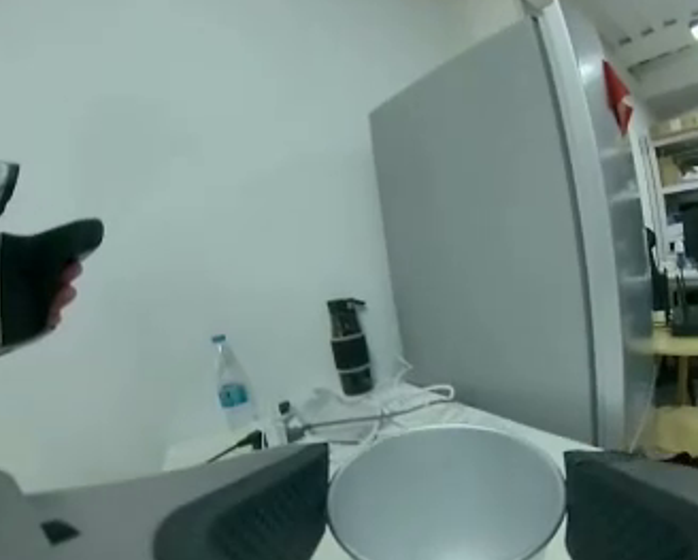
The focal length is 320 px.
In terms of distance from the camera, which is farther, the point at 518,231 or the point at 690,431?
the point at 690,431

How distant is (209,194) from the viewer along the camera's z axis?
80.4cm

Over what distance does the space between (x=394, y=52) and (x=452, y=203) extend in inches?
30.24

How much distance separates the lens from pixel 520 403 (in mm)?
563

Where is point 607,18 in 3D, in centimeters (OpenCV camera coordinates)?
(195.3, -228.0, 166.3)

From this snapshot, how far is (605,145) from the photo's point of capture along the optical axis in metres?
0.401

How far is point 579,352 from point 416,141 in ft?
1.896

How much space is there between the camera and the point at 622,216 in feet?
1.396

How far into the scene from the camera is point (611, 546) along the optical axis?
4.5 centimetres

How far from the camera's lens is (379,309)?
37.31 inches

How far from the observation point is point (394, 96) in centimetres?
75.0

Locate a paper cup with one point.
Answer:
[437, 548]

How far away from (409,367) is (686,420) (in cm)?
127.9

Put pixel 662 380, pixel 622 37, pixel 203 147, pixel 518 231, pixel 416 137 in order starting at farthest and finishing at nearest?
1. pixel 622 37
2. pixel 662 380
3. pixel 203 147
4. pixel 416 137
5. pixel 518 231

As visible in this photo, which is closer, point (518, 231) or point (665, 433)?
point (518, 231)

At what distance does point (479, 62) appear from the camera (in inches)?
21.07

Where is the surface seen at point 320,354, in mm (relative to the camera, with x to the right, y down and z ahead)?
(-81, 200, 877)

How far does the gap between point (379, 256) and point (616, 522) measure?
0.924 m
